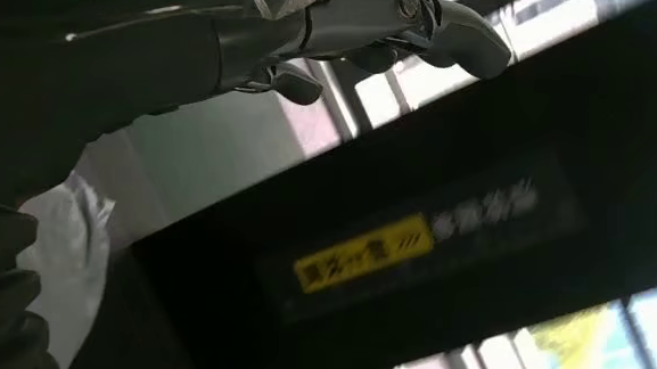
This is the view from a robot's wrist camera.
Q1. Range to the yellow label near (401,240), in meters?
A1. 0.311

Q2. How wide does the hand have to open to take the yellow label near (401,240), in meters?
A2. 0.024

